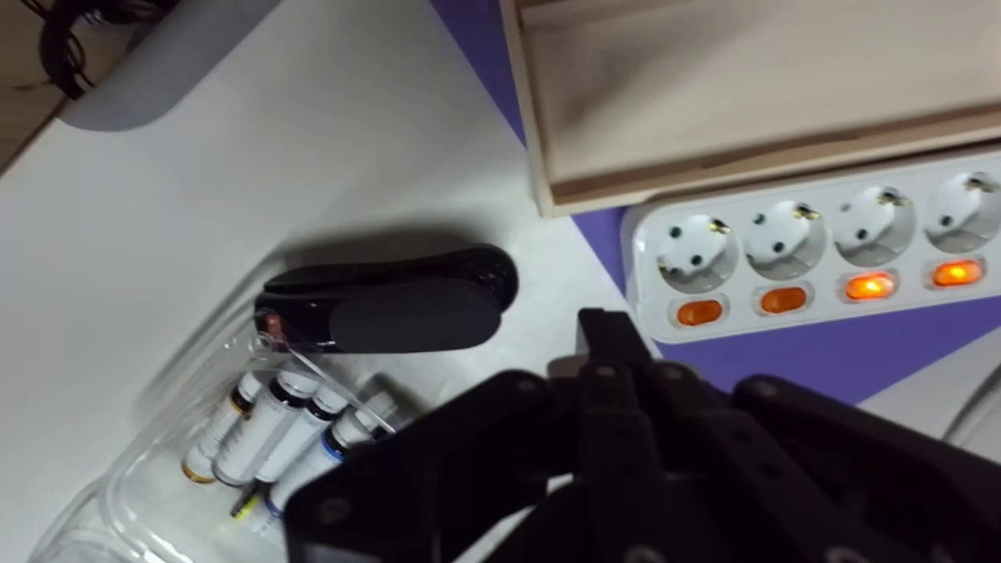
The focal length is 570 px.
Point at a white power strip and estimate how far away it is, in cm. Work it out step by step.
Position in the image: (821, 270)
Opposite edges: (806, 177), (828, 320)
Apparent size = √((828 - 806)² + (320 - 177)²) = 145 px
Actual size ≈ 7.5 cm
Depth = focal length × actual size / apparent size = 570 × 7.5 / 145 = 29.5 cm
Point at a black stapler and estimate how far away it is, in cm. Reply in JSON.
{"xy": [382, 302], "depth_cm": 27.1}
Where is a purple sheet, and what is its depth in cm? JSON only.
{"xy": [853, 356], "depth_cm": 33.8}
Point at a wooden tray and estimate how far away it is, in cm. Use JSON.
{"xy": [531, 117], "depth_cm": 28.2}
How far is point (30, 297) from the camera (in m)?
0.326
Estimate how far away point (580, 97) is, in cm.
29.0
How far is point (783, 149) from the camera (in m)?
0.296
